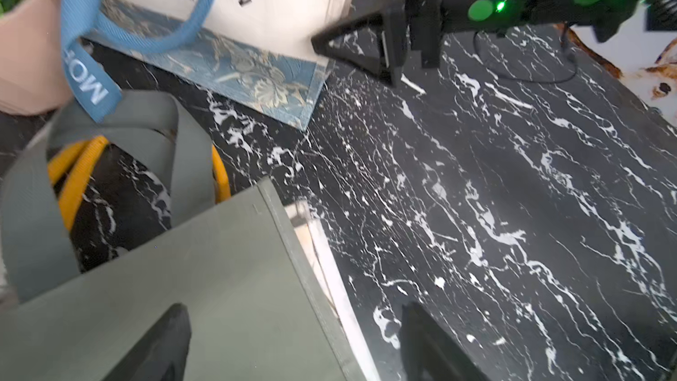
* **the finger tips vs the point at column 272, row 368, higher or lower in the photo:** Higher
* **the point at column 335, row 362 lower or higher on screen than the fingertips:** Lower
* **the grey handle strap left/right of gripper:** Left
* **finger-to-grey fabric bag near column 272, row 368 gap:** 16.4cm
